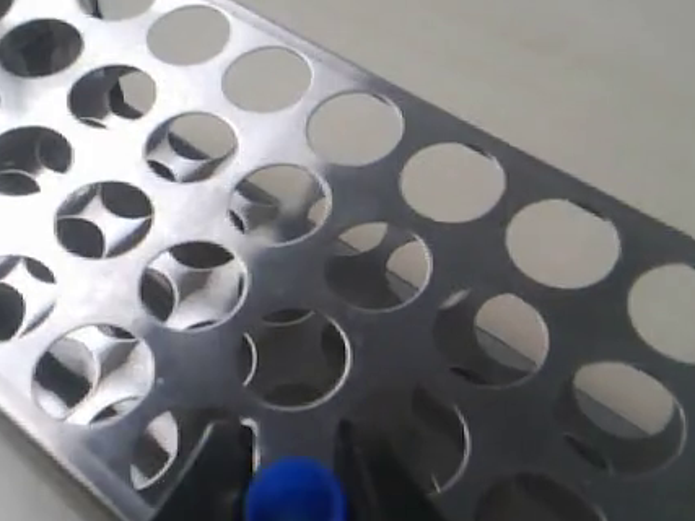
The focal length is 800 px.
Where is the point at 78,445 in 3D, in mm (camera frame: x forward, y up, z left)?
(136, -32, 46)

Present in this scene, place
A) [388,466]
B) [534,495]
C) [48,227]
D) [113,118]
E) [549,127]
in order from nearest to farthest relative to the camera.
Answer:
[388,466], [534,495], [48,227], [113,118], [549,127]

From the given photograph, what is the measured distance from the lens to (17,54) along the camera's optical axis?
198 mm

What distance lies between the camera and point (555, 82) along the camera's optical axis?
31.5 centimetres

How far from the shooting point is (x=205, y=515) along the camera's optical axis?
8.7 cm

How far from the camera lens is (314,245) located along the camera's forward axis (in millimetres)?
163

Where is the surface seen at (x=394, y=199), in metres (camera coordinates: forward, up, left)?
(0.169, 0.013, -0.010)

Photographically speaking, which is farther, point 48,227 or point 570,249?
point 570,249

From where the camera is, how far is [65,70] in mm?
191

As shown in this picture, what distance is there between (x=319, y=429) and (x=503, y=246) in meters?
0.053

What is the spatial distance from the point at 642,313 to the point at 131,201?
16.3 centimetres

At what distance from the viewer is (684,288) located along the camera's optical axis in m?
0.261

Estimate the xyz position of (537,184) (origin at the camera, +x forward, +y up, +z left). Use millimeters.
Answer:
(169, 16, -39)

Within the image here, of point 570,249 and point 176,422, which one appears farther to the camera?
point 570,249

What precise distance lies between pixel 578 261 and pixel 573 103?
0.073 metres

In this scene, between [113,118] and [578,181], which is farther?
[113,118]

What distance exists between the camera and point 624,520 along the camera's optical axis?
13.1 cm

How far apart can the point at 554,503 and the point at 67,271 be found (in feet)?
0.329

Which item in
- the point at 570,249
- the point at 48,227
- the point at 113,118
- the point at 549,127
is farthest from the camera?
the point at 549,127

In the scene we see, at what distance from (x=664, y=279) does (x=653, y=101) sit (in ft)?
0.265

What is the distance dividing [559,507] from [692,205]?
17.8 cm

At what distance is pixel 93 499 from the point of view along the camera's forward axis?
0.133m

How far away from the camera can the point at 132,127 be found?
7.14 inches
